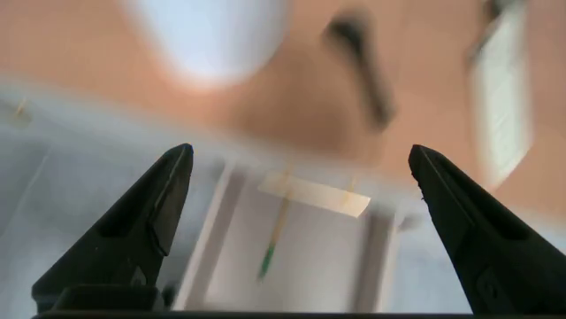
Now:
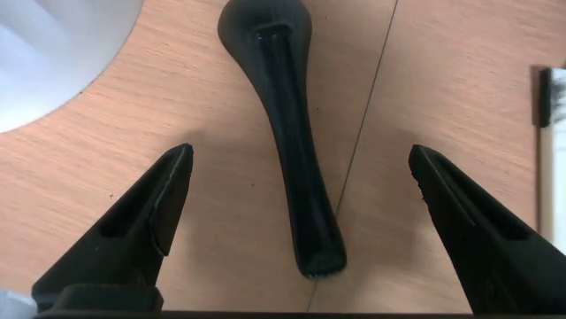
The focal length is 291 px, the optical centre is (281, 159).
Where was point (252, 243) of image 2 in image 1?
[345, 127]
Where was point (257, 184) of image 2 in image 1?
[344, 102]
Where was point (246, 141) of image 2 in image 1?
[336, 83]
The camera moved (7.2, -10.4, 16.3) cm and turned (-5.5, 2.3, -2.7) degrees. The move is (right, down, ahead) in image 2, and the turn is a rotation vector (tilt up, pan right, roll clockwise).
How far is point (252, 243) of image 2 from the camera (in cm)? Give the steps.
In image 1: (345, 127)
Lens distortion: small
Corrected for the turn = (345, 127) rotated by (5.5, -2.3, 2.7) degrees = (336, 102)
Shift in y = 102 - 243 = -141 px
Pixels from centre = 102 - 159 = -57 px
Depth = (focal length · move down - pixels from centre · move ahead) / shift = (291 · (-10.4) - (-57) · 16.3) / (-141) = (-3026.4 - (-929.1)) / (-141) = -2097.3 / (-141) = 14.9 cm
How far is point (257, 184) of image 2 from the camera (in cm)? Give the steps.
In image 1: (344, 102)
Lens distortion: small
Corrected for the turn = (344, 102) rotated by (5.5, -2.3, 2.7) degrees = (336, 76)
Shift in y = 76 - 184 = -108 px
Pixels from centre = 76 - 159 = -83 px
Depth = (focal length · move down - pixels from centre · move ahead) / shift = (291 · (-10.4) - (-83) · 16.3) / (-108) = (-3026.4 - (-1352.9)) / (-108) = -1673.5 / (-108) = 15.5 cm
